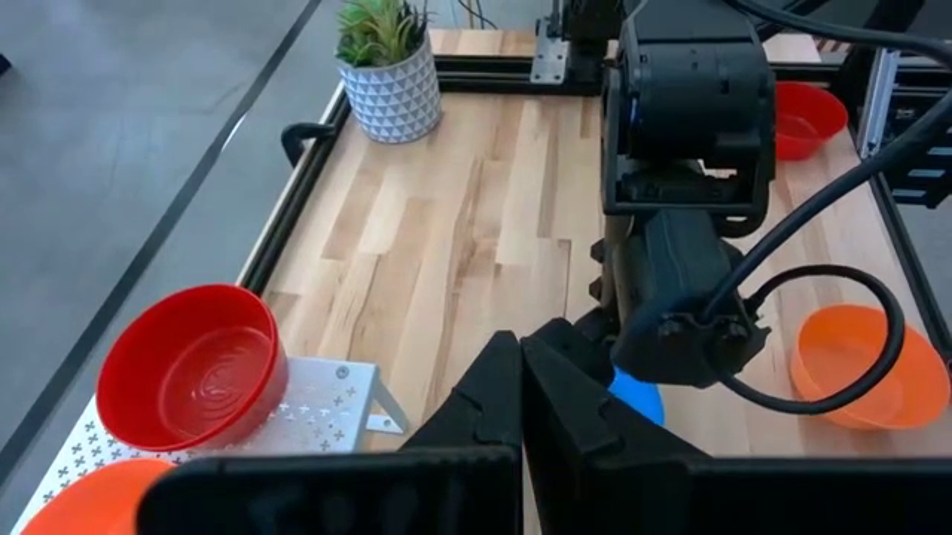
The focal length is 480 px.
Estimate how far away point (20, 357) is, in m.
1.572
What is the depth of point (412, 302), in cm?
55.5
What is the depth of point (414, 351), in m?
0.519
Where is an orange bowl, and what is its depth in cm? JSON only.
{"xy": [841, 336], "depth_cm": 47.4}
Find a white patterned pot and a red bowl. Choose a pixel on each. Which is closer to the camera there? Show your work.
White patterned pot: pixel (391, 91), depth: about 63.8 cm
Red bowl: pixel (194, 378), depth: about 36.4 cm
Depths: 36.4 < 63.8
Closer: red bowl
